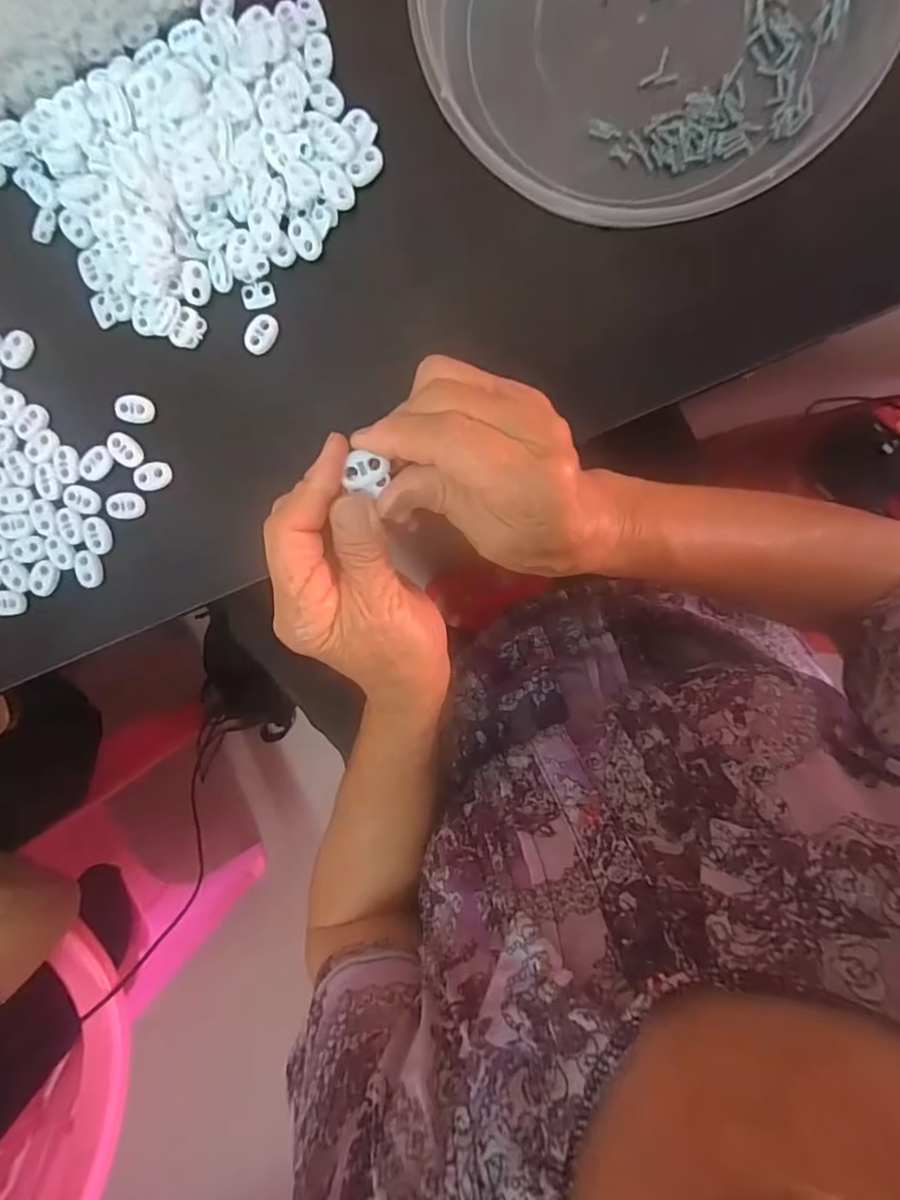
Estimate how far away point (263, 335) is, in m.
0.322
